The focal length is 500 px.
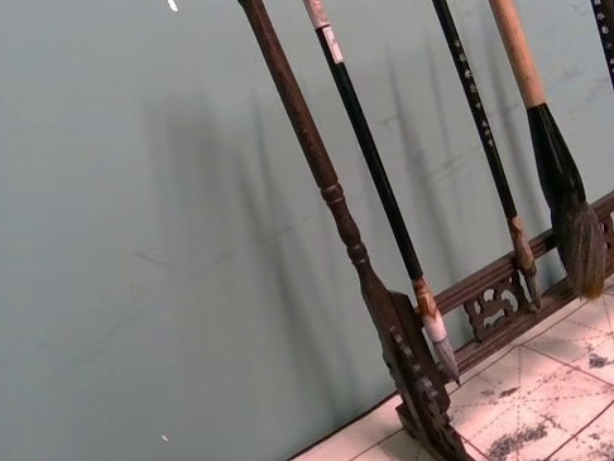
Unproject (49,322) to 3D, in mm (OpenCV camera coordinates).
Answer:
(-170, 61, 336)

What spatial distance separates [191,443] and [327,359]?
11.5cm

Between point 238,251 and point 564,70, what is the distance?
11.84 inches

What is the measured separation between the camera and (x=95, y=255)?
1.109 feet

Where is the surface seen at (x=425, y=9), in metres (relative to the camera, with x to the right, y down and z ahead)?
(0.086, -0.161, 0.356)

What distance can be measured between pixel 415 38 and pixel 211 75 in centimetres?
14.9

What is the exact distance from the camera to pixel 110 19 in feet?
1.041

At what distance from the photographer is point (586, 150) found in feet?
1.312

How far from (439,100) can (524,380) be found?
0.209 m

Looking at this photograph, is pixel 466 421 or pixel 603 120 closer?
pixel 466 421

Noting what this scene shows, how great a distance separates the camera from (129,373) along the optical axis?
349 millimetres

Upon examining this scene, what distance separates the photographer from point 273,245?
14.29 inches

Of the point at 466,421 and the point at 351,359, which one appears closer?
the point at 466,421

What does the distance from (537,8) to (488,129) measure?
17.7 cm

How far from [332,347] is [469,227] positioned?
14.4 centimetres

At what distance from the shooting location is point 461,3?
36.8cm

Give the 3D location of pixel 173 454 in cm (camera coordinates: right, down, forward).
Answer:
(-9.5, 16.0, 36.1)

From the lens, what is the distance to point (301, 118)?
24.4 cm

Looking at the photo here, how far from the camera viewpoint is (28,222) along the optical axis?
32.7 centimetres

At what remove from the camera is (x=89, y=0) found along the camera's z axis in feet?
1.024

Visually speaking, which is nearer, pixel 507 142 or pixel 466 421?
pixel 466 421
